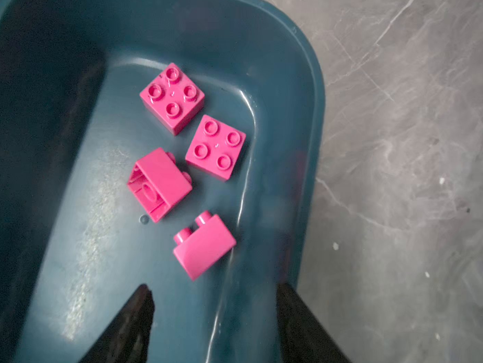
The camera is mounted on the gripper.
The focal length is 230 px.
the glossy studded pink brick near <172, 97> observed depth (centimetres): 16
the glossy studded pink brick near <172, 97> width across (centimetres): 4
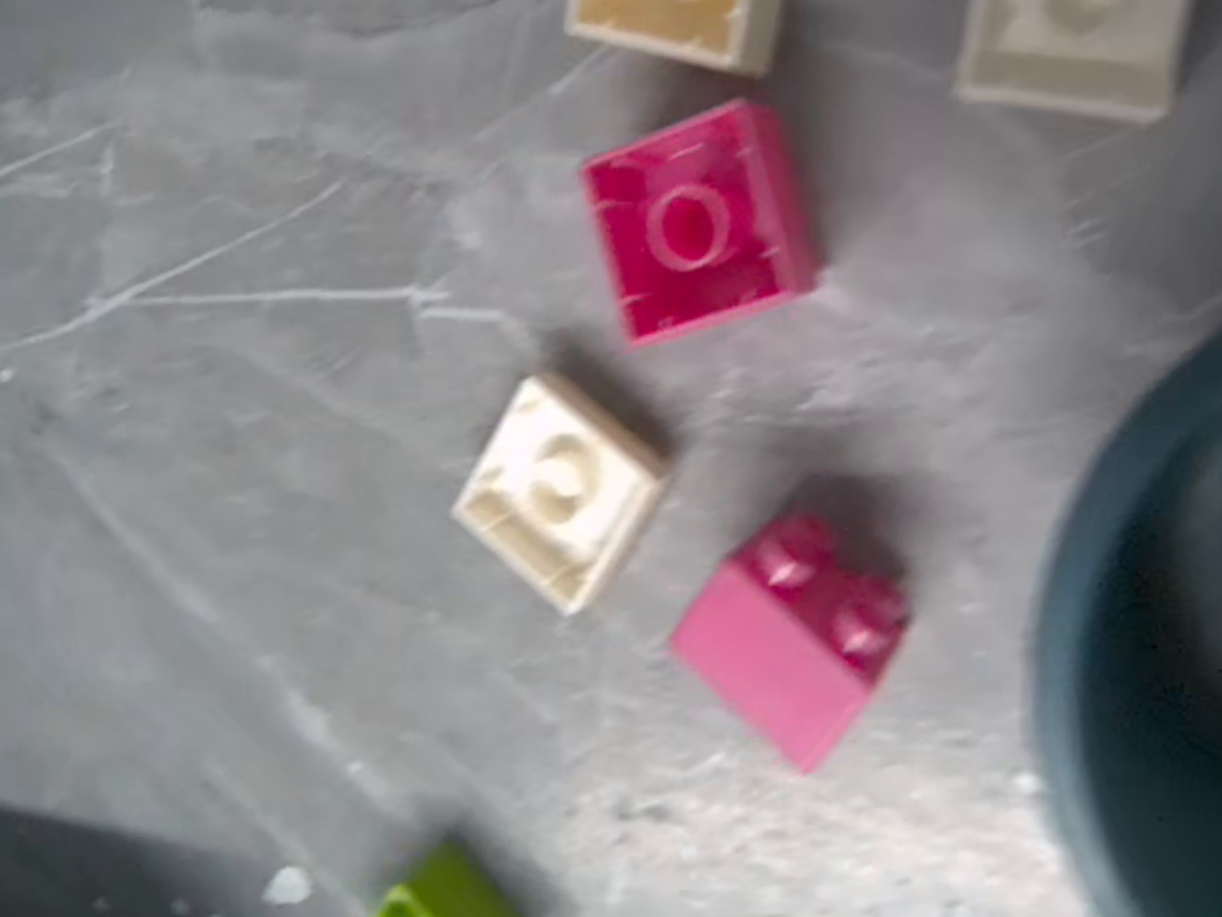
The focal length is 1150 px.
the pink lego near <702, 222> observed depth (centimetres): 20
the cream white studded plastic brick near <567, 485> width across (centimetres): 3
